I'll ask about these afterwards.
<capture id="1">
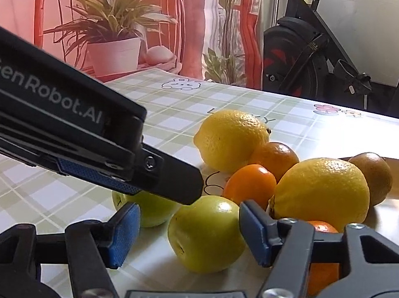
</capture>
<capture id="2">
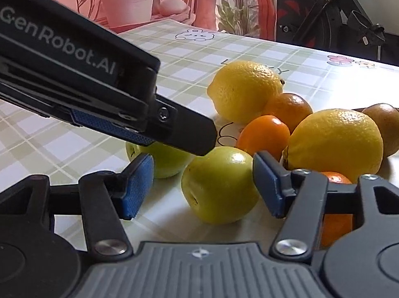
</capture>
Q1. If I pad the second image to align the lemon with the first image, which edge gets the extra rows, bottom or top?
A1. Top.

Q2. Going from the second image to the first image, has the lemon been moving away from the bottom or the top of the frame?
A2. The top.

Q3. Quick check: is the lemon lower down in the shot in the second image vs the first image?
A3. No.

